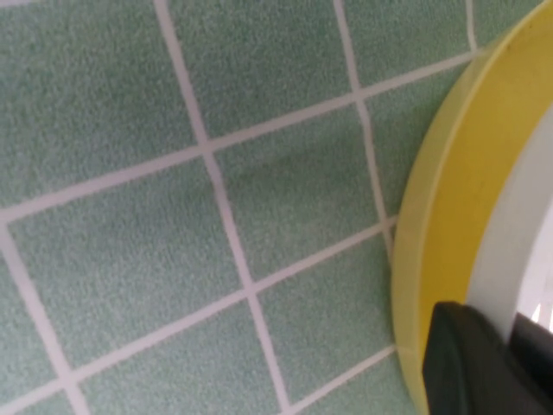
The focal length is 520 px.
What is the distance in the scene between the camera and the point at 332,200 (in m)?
0.16

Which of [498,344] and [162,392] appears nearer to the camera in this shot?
[498,344]

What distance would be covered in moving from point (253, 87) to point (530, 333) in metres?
0.09

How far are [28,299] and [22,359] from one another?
15mm

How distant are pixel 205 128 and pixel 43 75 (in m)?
0.04

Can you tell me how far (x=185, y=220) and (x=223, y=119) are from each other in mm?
30

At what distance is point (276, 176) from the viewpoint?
0.507ft

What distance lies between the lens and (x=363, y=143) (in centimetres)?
16.6

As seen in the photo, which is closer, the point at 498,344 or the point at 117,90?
the point at 498,344

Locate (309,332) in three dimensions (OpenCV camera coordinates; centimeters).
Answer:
(1.2, 3.7, 16.5)

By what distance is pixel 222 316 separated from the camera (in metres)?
0.15

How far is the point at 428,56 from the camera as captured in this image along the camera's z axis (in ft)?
0.57

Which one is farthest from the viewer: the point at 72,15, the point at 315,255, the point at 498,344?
the point at 315,255

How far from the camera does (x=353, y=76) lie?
0.16 metres

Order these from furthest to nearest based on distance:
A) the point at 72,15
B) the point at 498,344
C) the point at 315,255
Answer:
the point at 315,255 → the point at 72,15 → the point at 498,344

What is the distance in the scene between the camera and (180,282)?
5.74 inches

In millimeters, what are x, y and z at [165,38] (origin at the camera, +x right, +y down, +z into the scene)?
(-27, -46, 137)

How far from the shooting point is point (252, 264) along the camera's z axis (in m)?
0.15

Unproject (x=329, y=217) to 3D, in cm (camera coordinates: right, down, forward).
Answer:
(1.8, 0.1, 16.4)

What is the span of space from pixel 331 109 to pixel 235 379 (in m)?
0.09

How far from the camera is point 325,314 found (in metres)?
0.17

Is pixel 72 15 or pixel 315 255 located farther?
pixel 315 255

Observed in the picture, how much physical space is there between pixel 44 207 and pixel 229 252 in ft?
0.17
